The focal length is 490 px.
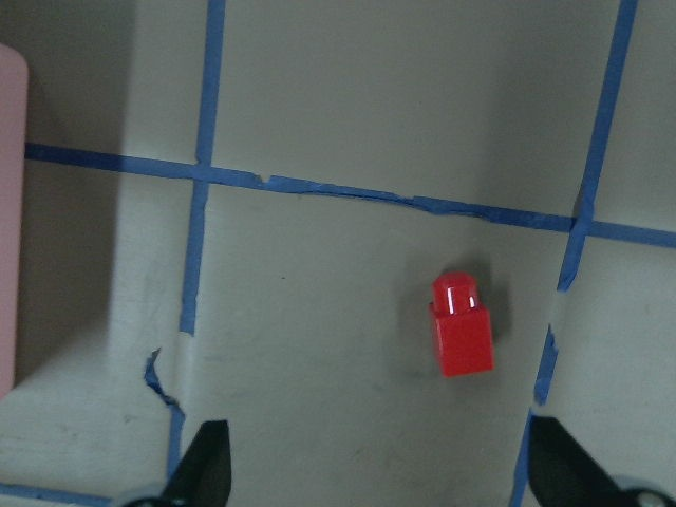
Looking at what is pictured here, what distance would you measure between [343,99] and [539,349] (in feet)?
0.663

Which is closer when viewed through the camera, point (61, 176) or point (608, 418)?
point (61, 176)

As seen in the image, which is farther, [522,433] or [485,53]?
[522,433]

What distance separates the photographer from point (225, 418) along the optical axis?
1.090 ft

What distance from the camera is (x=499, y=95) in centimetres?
29.2

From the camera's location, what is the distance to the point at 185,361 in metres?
0.325

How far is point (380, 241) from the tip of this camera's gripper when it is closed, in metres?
0.163

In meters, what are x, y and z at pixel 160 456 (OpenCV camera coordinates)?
(-0.124, 0.140, 0.338)

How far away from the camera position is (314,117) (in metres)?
0.295

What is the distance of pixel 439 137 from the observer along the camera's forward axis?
0.296 meters

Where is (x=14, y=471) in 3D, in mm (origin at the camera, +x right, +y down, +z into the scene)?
(-229, 153, 342)

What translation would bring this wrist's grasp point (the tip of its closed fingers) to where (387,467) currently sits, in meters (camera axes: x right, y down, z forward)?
(0.020, 0.090, 0.178)

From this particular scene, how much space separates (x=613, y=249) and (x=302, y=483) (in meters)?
0.257

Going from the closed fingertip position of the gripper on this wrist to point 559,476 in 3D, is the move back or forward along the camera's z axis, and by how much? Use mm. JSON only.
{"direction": "back", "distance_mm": 36}

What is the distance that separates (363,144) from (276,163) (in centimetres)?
5.5

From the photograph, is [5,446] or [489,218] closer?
[489,218]

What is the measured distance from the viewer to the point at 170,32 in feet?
0.939

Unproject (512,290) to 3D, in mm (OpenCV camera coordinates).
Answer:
(110, 24, 314)

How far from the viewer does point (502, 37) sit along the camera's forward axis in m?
0.285

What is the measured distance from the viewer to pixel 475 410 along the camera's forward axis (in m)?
0.329

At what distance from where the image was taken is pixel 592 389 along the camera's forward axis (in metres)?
0.326

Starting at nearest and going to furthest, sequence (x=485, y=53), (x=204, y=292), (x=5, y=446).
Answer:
(x=485, y=53), (x=204, y=292), (x=5, y=446)

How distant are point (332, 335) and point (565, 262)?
15.5 centimetres

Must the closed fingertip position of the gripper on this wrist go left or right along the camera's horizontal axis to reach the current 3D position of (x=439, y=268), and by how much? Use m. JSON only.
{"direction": "right", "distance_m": 0.051}

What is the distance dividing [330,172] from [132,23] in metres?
0.143

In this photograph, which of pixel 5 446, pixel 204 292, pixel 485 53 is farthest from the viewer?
pixel 5 446

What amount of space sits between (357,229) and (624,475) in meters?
0.253
